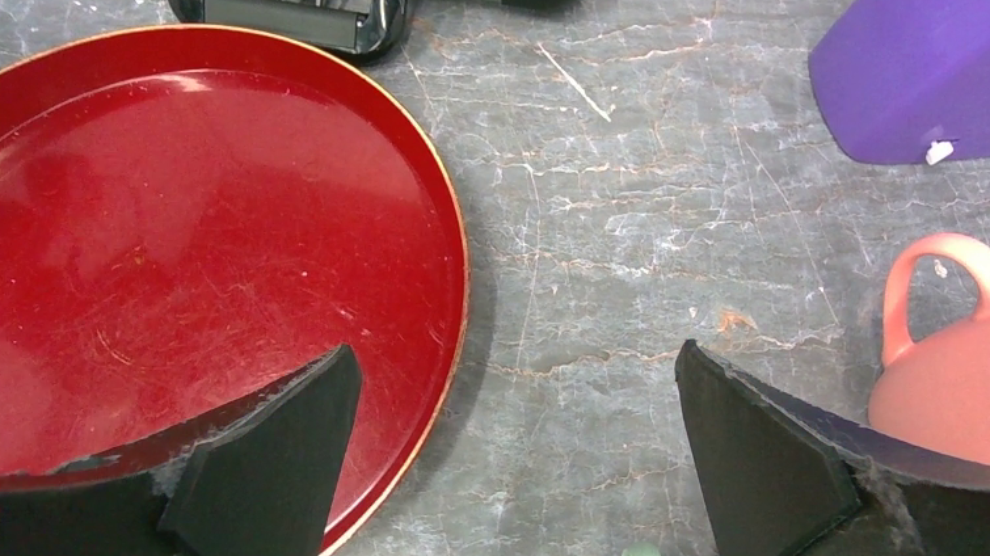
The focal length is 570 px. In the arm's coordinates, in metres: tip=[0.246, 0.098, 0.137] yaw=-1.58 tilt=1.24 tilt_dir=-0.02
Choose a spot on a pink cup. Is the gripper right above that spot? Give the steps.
Pink cup: at (980, 371)
Spot straight below the gripper: (508, 423)
Offset right in the picture ≈ 0.169 m
Offset up in the picture ≈ 0.010 m
Picture right, in the arm's axes = (cos(yaw), sin(yaw)) = (cos(-1.58), sin(-1.58)) = (-0.009, -1.000)
Picture up, in the arm's axes = (-sin(yaw), cos(yaw)) = (1.000, -0.009)
Move = offset right × picture right + offset up × picture up = 0.169 × (-0.009, -1.000) + 0.010 × (1.000, -0.009) = (0.008, -0.169) m
Goal = tip + move = (0.246, 0.098) + (0.008, -0.169) = (0.254, -0.071) m
Distance to move = √(0.008² + (-0.169)²) = 0.169 m
Lined up (within 0.02 m)? 0.169 ≥ 0.02, so no
